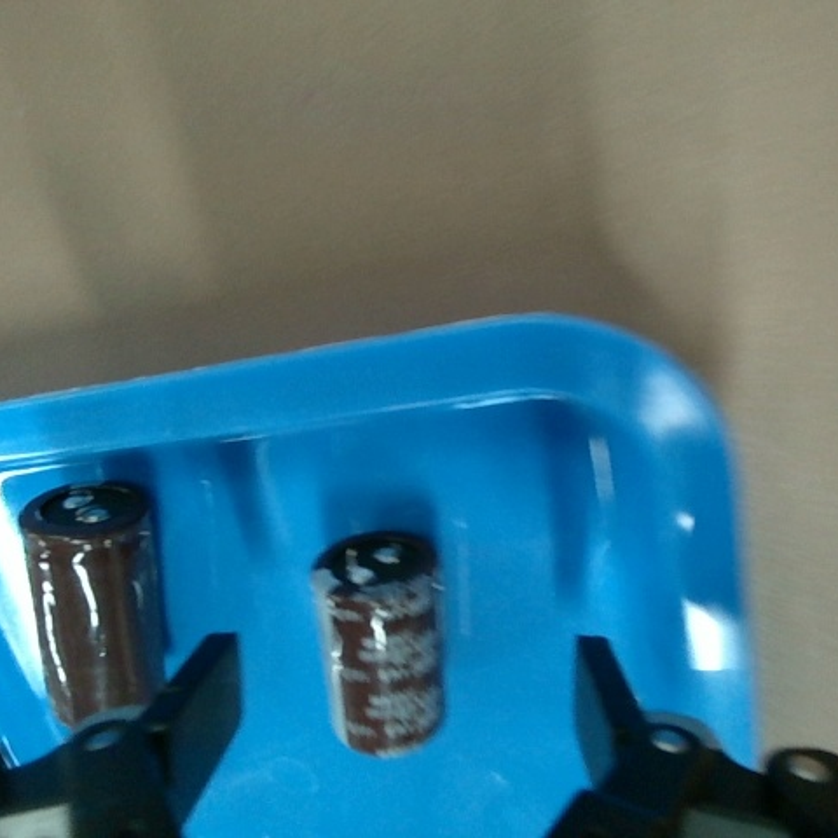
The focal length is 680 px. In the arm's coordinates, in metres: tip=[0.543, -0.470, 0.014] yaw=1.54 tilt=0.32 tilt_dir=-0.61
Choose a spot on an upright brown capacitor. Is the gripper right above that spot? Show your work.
Upright brown capacitor: pixel (381, 643)
Spot straight below the gripper: (406, 682)
Gap right in the picture ≈ -0.004 m
Gap up in the picture ≈ 0.014 m
Picture right, in the arm's axes = (cos(yaw), sin(yaw)) = (cos(1.54), sin(1.54)) = (0.031, 1.000)
Picture up, in the arm's axes = (-sin(yaw), cos(yaw)) = (-1.000, 0.031)
Move = gap right · picture right + gap up · picture up = -0.004 · (0.031, 1.000) + 0.014 · (-1.000, 0.031) = (-0.014, -0.004) m
Target = tip + move = (0.543, -0.470) + (-0.014, -0.004) = (0.529, -0.474) m
Length of the move = √((-0.014)² + (-0.004)²) = 0.015 m
Lined up (within 0.02 m)? 0.015 < 0.02, so yes
